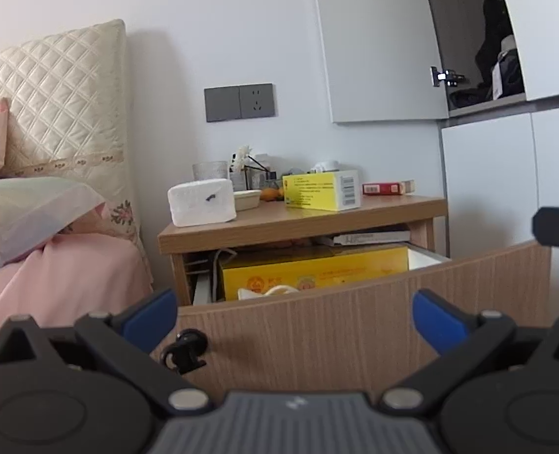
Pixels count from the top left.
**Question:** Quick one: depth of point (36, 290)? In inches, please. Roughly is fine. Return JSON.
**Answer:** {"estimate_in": 13}

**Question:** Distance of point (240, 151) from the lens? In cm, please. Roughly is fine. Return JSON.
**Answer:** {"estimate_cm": 79}

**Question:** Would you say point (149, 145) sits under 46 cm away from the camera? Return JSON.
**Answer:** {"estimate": false}

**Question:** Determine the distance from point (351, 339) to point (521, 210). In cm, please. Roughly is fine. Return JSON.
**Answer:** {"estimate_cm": 64}

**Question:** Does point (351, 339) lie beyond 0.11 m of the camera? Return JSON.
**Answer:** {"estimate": true}

